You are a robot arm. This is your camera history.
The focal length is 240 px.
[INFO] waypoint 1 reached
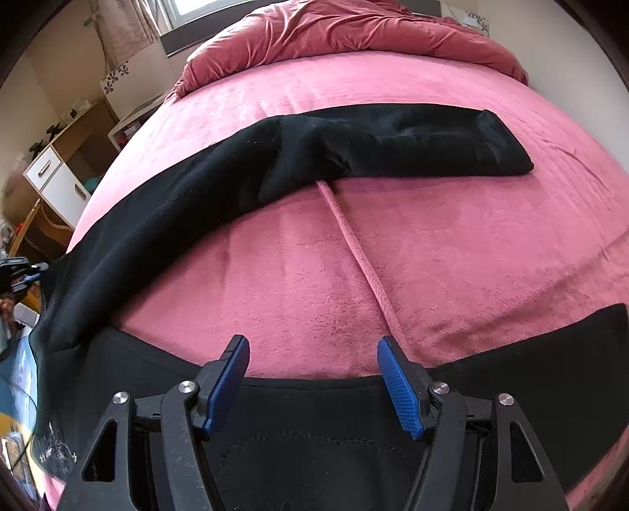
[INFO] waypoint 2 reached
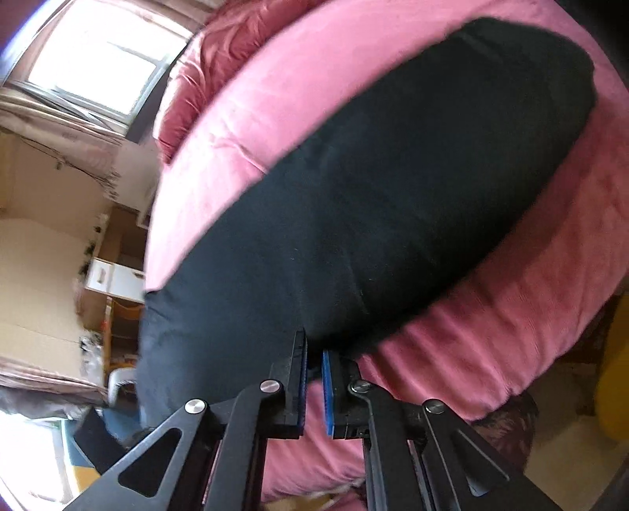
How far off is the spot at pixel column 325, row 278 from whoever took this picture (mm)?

129 millimetres

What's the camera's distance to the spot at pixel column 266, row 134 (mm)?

273 millimetres

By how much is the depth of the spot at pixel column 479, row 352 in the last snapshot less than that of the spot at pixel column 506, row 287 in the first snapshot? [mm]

57 millimetres

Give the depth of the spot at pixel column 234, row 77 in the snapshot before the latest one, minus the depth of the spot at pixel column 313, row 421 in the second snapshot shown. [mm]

457 millimetres

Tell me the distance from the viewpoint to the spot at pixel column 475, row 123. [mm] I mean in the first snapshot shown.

228 millimetres

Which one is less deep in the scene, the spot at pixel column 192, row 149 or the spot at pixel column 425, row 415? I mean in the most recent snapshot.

the spot at pixel column 425, row 415

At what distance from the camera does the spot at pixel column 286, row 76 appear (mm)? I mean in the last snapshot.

315 millimetres

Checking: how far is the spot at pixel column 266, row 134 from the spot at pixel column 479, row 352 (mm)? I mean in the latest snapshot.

316 millimetres

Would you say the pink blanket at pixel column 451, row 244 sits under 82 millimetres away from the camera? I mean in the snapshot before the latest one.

no

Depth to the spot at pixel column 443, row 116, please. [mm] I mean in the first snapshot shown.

235 millimetres

